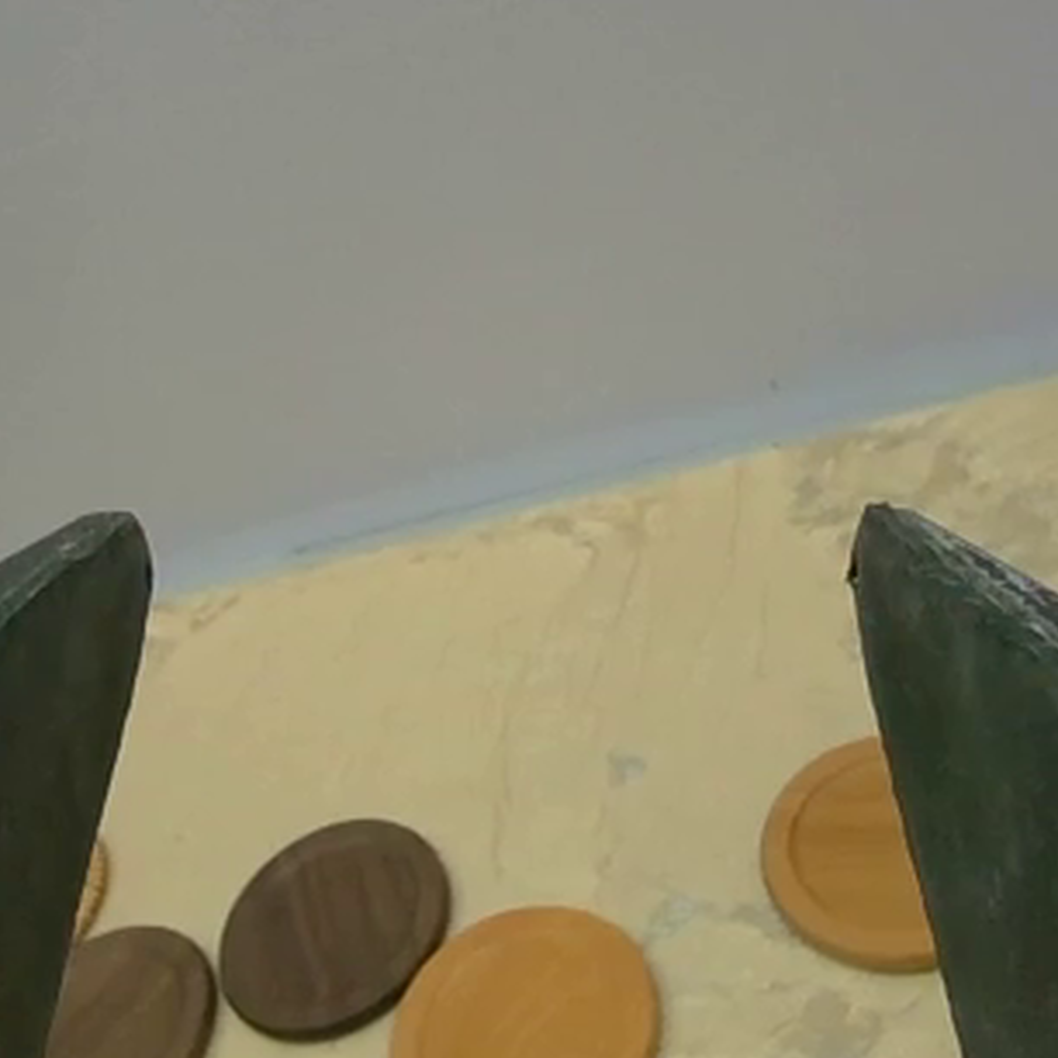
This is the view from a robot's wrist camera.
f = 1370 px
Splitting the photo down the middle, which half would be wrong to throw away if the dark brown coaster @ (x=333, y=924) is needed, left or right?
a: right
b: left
b
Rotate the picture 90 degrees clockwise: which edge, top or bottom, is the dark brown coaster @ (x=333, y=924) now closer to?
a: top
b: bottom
a
